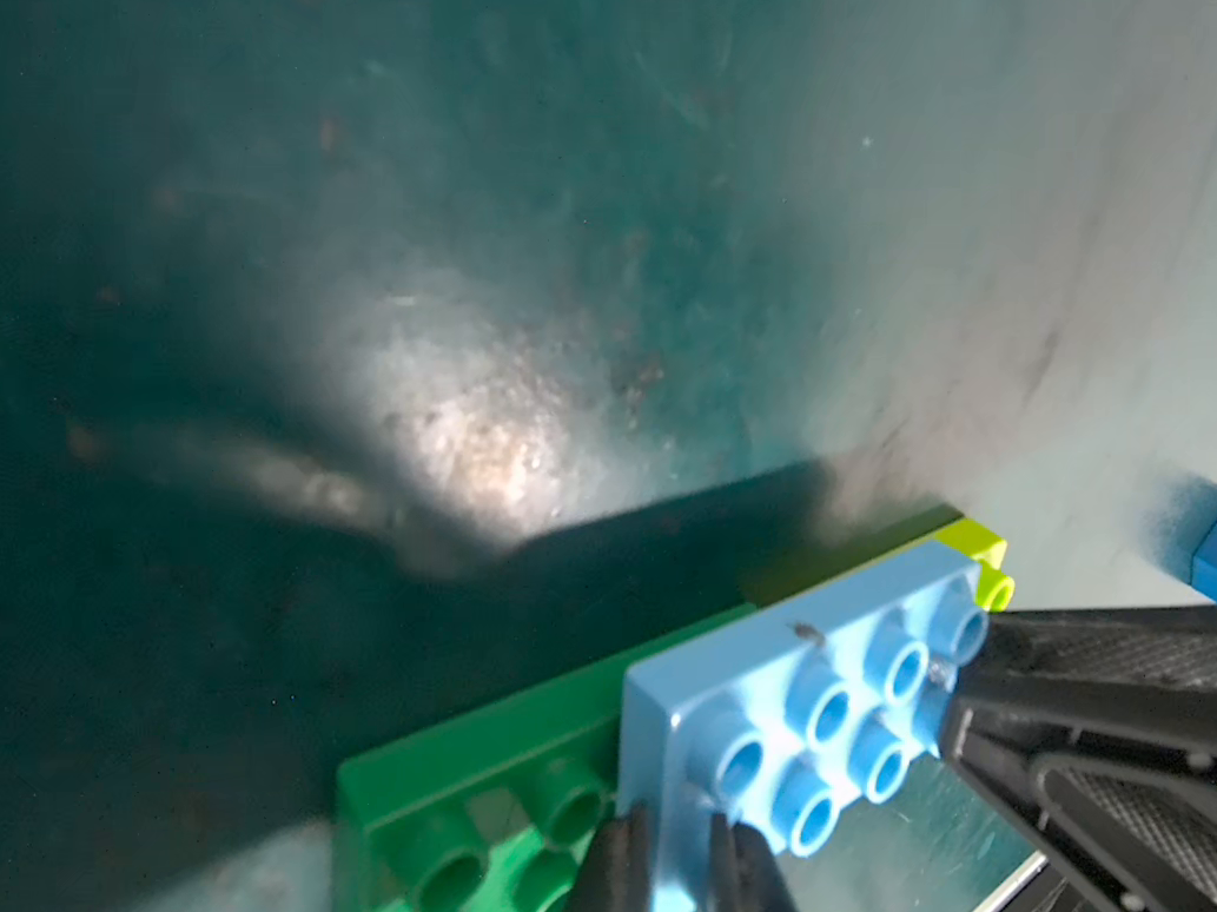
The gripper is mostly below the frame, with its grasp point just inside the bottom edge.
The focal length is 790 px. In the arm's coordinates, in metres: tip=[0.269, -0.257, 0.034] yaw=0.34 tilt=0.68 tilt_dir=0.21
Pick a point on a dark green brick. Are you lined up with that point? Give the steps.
Dark green brick: pixel (473, 813)
Going straight down, the gripper lands at: (691, 876)
Error right in the image ~ -0.020 m
Error up in the image ~ 0.015 m
Image right, in the arm's axes = (cos(yaw), sin(yaw)) = (cos(0.34), sin(0.34)) = (0.943, 0.333)
Image up, in the arm's axes = (-sin(yaw), cos(yaw)) = (-0.333, 0.943)
Move = error right * image right + error up * image up = -0.020 * (0.943, 0.333) + 0.015 * (-0.333, 0.943) = (-0.024, 0.007) m
Goal = tip + move = (0.269, -0.257) + (-0.024, 0.007) = (0.245, -0.250) m
Length of the move = sqrt((-0.024)**2 + 0.007**2) = 0.025 m
Lined up (within 0.02 m)? 0.025 >= 0.02, so no
